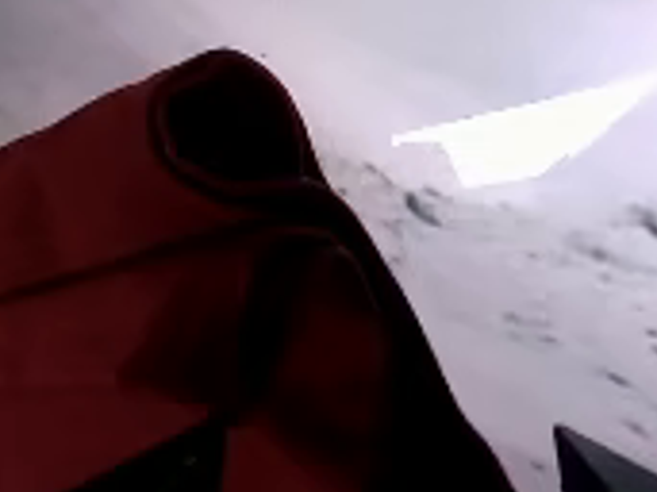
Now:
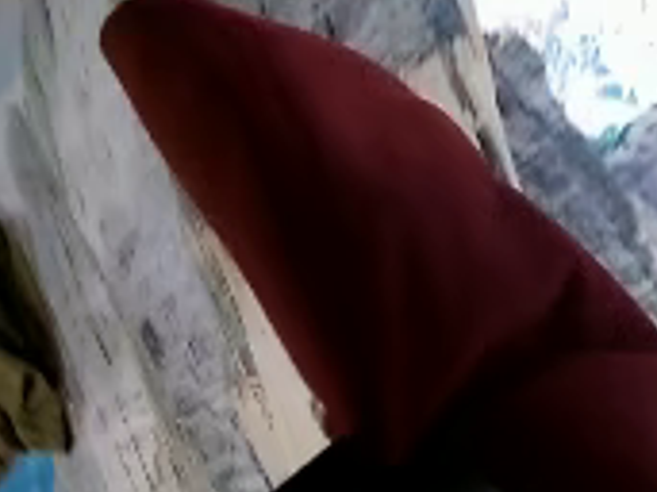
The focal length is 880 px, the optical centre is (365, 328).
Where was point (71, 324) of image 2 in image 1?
out of view
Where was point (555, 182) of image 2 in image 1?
out of view
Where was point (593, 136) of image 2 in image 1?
out of view
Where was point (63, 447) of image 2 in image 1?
out of view
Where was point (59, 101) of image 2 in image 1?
out of view
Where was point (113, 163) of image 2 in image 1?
out of view
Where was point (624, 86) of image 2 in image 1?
out of view
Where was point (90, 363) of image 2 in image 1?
out of view
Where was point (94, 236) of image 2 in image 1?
out of view
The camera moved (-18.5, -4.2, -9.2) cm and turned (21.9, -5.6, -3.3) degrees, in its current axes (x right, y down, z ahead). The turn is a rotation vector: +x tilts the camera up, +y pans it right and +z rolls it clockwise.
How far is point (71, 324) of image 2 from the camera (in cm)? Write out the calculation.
Match in image 1: out of view, so can't triangulate
Estimated depth: about 67.2 cm
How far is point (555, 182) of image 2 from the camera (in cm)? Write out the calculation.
Match in image 1: out of view, so can't triangulate
Estimated depth: about 36.1 cm
